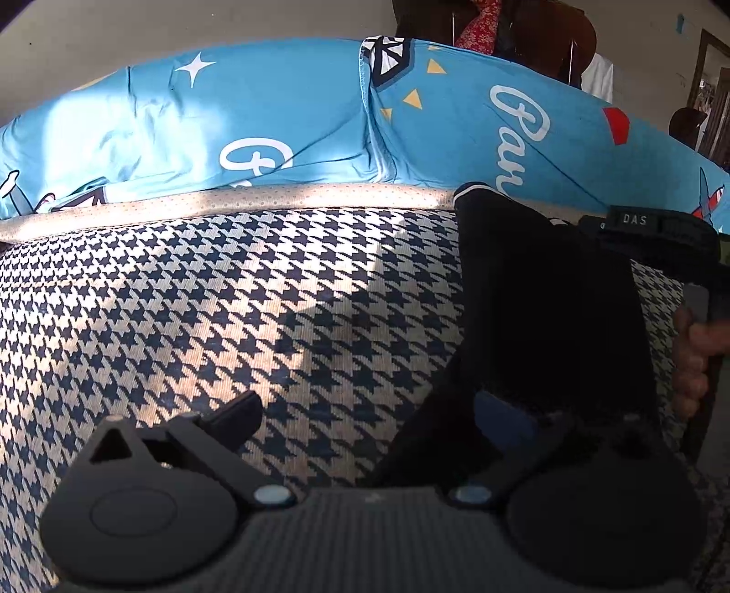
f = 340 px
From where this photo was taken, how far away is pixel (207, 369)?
197 mm
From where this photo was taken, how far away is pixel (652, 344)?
240 mm
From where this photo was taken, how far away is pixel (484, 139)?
327 mm
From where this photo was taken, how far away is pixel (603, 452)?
66 mm
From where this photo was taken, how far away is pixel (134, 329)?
208 mm
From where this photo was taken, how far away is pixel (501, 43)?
776 mm
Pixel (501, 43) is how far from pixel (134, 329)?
1210 mm
